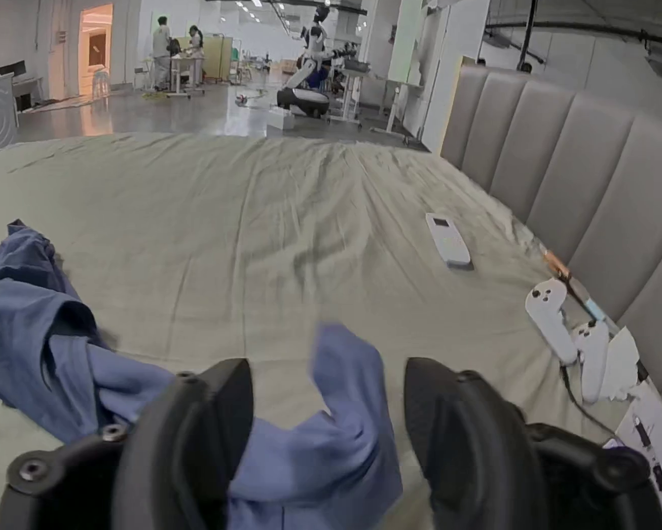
Quick one: depth of the point at (280, 234)? I need it in cm.
45.4 cm
Depth to the point at (429, 117), please. I need it in cm.
302.1 cm
Tell me how much more distant the point at (176, 143) is than the point at (282, 328). I need it in cm.
42.8 cm
Can you measure the point at (176, 143) to the point at (429, 117)? I need it in cm.
315.2 cm
Has the point at (374, 201) got more than 40 cm of space between it and the camera? Write 1 for yes and 0 for no.
1
